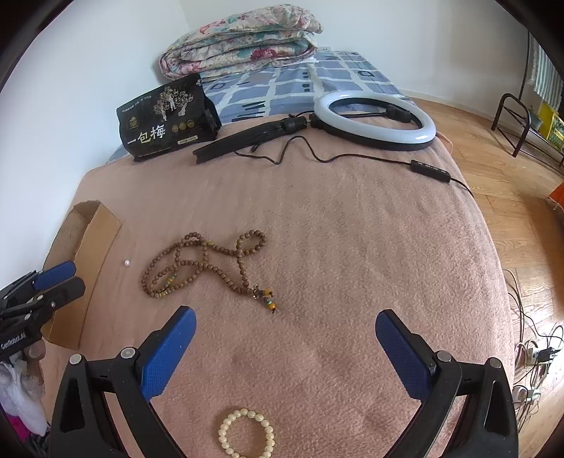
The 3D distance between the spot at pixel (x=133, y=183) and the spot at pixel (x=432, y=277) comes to 544 mm.
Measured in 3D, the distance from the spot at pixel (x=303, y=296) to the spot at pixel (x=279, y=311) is 27 mm.
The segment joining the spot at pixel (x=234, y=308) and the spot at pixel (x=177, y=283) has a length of 84 mm.
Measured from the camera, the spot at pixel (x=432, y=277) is 191 mm away.
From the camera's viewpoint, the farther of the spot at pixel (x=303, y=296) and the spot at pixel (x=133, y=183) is the spot at pixel (x=133, y=183).
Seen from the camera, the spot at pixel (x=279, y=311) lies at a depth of 203 mm.
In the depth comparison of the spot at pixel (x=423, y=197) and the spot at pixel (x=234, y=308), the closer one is the spot at pixel (x=234, y=308).
